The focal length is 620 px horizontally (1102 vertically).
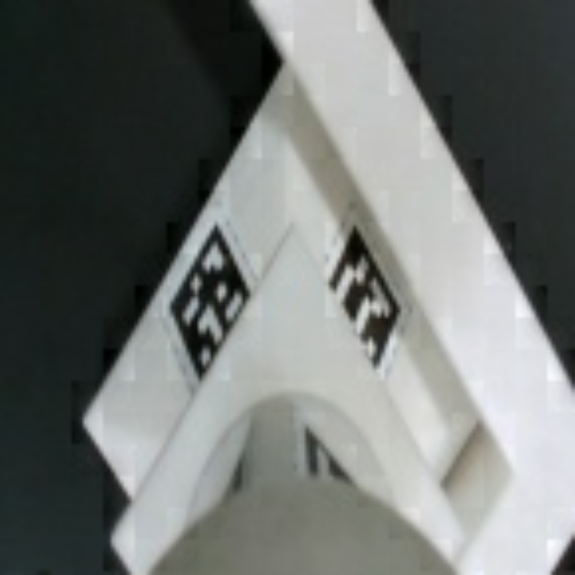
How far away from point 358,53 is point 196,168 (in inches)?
2.27

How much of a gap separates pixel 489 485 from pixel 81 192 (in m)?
0.130

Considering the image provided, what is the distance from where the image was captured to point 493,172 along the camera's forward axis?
19.5 centimetres

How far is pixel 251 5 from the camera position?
0.190m

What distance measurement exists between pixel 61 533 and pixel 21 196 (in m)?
0.061

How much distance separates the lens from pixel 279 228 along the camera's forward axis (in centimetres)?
17.5

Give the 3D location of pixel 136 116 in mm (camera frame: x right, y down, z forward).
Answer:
(-46, -29, 191)

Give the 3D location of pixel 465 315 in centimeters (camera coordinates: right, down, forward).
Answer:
(4.8, 0.4, 16.9)

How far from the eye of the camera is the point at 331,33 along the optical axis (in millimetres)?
161

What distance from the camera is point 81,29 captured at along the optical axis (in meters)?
0.189

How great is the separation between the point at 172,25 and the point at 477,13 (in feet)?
0.304

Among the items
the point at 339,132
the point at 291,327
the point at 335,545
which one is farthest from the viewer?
the point at 339,132

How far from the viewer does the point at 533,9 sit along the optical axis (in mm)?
191

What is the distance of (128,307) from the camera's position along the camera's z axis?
0.196 m

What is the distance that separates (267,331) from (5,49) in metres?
0.106

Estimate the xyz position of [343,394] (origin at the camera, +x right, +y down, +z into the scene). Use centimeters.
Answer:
(1.2, 1.3, 13.7)

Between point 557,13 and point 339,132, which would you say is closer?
point 339,132

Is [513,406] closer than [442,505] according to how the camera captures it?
No

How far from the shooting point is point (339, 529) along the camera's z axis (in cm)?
6.9

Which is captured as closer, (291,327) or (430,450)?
(291,327)

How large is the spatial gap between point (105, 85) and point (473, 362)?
0.117m

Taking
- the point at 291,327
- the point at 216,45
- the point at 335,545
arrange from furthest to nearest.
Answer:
the point at 216,45
the point at 291,327
the point at 335,545

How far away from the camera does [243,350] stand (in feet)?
0.443
